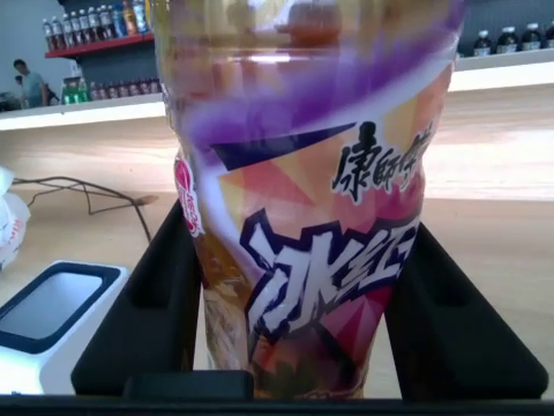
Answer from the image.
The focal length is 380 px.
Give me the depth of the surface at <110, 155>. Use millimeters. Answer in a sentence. The surface at <110, 155> has a depth from the camera of 736 mm.
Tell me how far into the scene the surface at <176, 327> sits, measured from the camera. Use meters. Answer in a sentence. The z-distance from the camera to the surface at <176, 327> is 0.076 m.
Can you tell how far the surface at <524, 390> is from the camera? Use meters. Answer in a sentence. From the viewpoint of this photo, the surface at <524, 390> is 0.068 m away.
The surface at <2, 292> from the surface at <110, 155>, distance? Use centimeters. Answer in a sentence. The estimated distance from the surface at <110, 155> to the surface at <2, 292> is 34.8 cm.
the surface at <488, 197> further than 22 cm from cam Yep.
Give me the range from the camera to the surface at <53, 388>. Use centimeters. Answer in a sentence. Along the camera's viewing axis, the surface at <53, 388> is 25.2 cm out.
